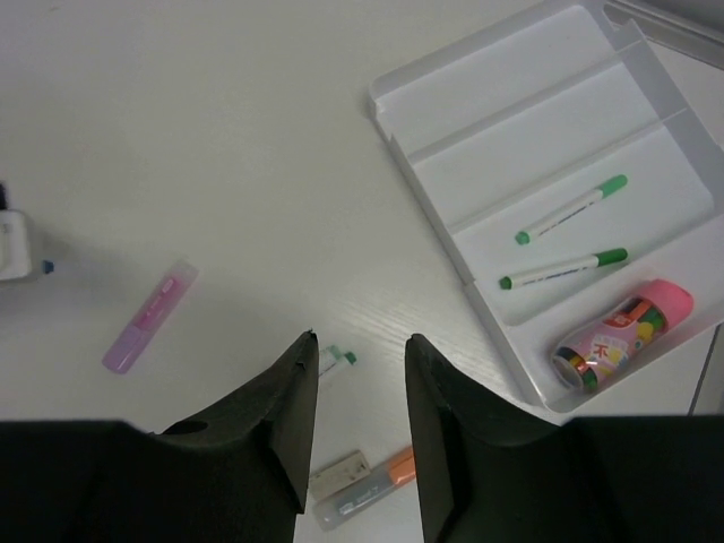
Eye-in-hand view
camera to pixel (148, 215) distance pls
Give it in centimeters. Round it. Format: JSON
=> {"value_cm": 43}
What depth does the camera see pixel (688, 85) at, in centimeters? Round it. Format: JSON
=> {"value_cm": 45}
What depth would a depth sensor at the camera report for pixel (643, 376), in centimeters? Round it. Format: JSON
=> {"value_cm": 41}
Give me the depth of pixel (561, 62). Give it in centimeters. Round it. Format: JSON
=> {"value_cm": 45}
